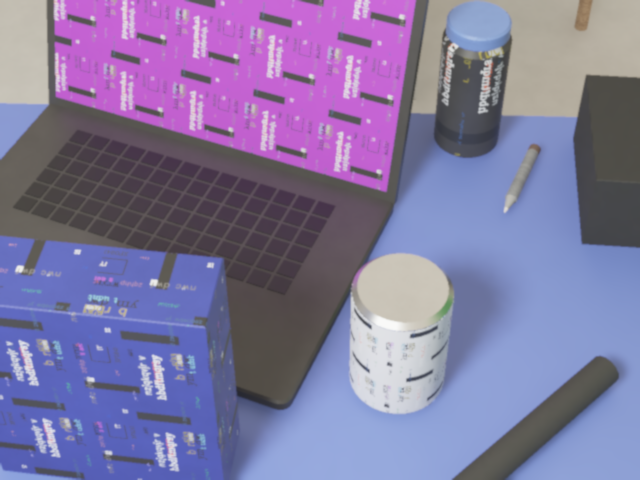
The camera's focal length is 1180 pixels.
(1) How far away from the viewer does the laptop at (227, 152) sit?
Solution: Approximately 1.093 m.
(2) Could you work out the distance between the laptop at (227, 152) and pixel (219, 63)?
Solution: Approximately 0.087 m.
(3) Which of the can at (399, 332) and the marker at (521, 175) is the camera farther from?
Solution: The marker.
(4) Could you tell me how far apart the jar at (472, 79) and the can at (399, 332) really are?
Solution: Approximately 0.295 m.
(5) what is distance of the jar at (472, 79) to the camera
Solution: Approximately 1.031 m.
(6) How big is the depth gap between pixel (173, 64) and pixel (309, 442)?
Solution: Approximately 0.176 m.
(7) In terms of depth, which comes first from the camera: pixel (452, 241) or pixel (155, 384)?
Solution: Pixel (155, 384).
